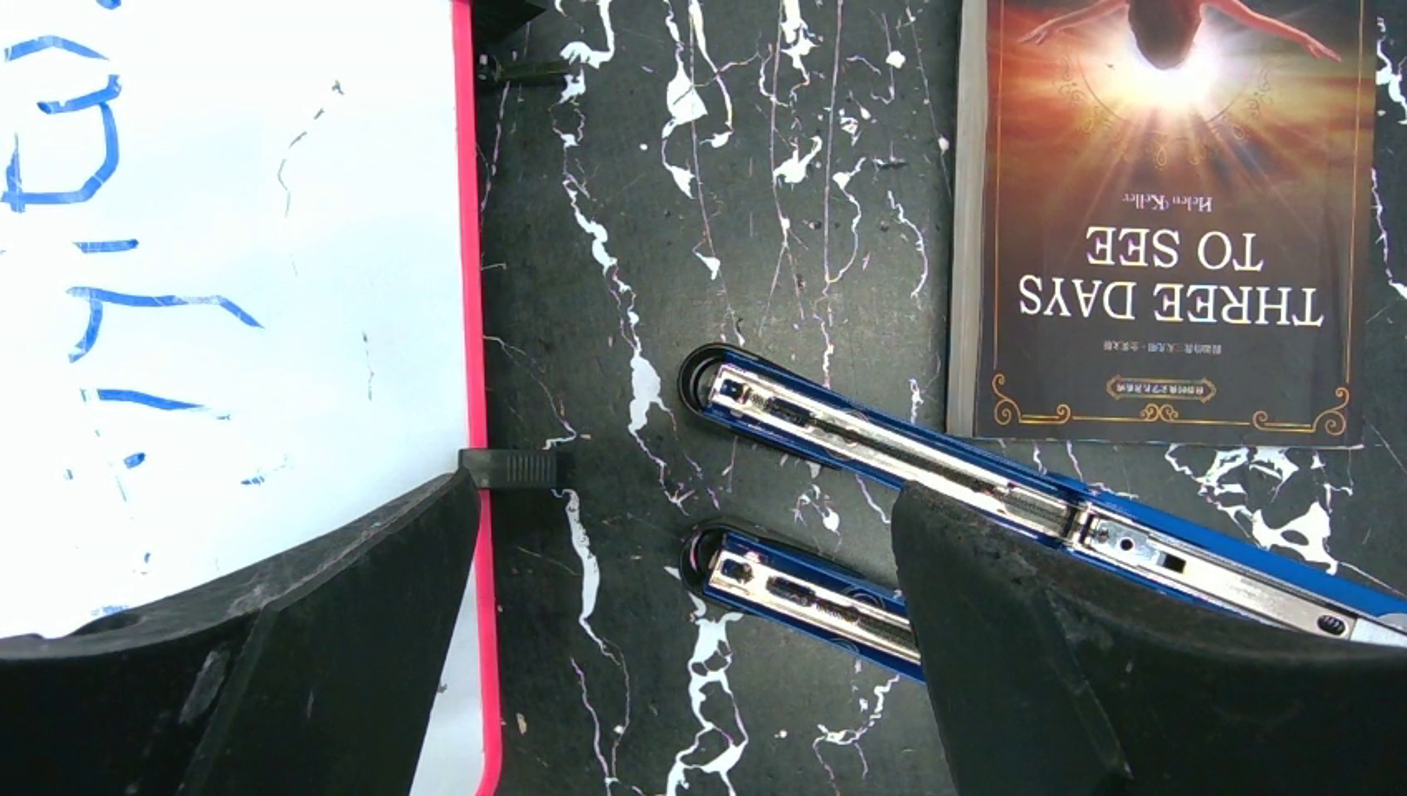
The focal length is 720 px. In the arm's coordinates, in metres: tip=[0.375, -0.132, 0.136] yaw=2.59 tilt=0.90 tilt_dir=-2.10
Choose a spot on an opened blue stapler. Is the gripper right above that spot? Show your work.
Opened blue stapler: at (929, 465)
Going straight down, the gripper lands at: (690, 460)
Offset right in the picture ≈ 0.080 m
Offset up in the picture ≈ 0.000 m
Picture right, in the arm's axes = (cos(yaw), sin(yaw)) = (cos(2.59), sin(2.59)) = (-0.852, 0.524)
Picture up, in the arm's axes = (-sin(yaw), cos(yaw)) = (-0.524, -0.852)
Move = offset right × picture right + offset up × picture up = 0.080 × (-0.852, 0.524) + 0.000 × (-0.524, -0.852) = (-0.068, 0.042) m
Goal = tip + move = (0.375, -0.132) + (-0.068, 0.042) = (0.307, -0.090) m
Length of the move = √((-0.068)² + 0.042²) = 0.080 m
Lined up (within 0.02 m)? 0.080 ≥ 0.02, so no
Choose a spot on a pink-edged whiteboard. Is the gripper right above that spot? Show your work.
Pink-edged whiteboard: at (214, 299)
Going straight down, the gripper lands at: (690, 460)
Offset right in the picture ≈ -0.124 m
Offset up in the picture ≈ 0.046 m
Picture right, in the arm's axes = (cos(yaw), sin(yaw)) = (cos(2.59), sin(2.59)) = (-0.852, 0.524)
Picture up, in the arm's axes = (-sin(yaw), cos(yaw)) = (-0.524, -0.852)
Move = offset right × picture right + offset up × picture up = -0.124 × (-0.852, 0.524) + 0.046 × (-0.524, -0.852) = (0.082, -0.104) m
Goal = tip + move = (0.375, -0.132) + (0.082, -0.104) = (0.457, -0.236) m
Length of the move = √(0.082² + (-0.104)²) = 0.132 m
Lined up (within 0.02 m)? 0.132 ≥ 0.02, so no
